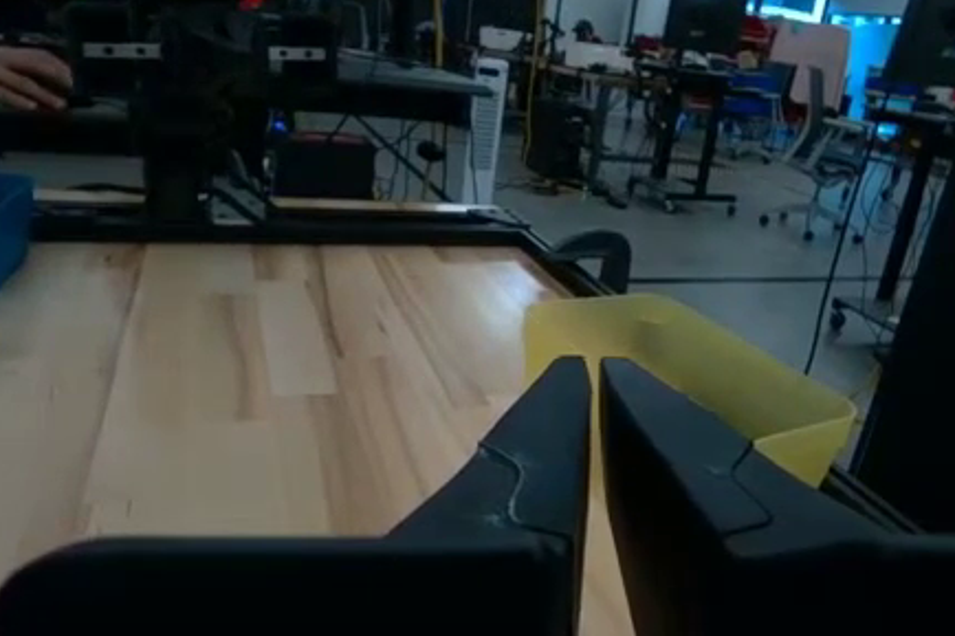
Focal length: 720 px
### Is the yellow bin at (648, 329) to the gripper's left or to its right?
Right.

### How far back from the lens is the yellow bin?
0.536 metres.

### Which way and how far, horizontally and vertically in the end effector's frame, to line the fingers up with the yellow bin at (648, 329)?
0.085 metres right / 0.176 metres down.

